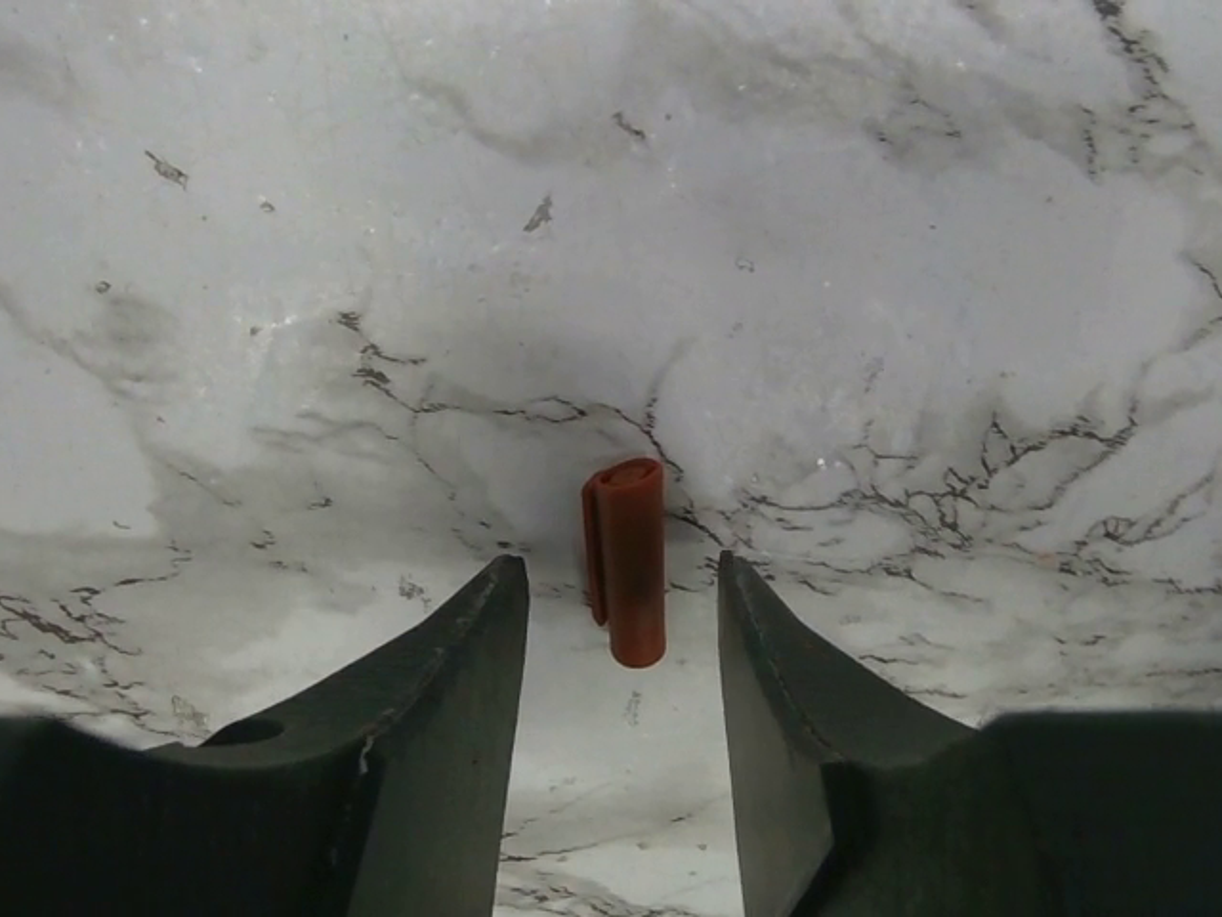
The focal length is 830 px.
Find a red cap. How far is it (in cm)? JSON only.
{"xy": [623, 537], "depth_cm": 14.8}
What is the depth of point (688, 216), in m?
0.134
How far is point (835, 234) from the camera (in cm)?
13.7
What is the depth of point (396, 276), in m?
0.133
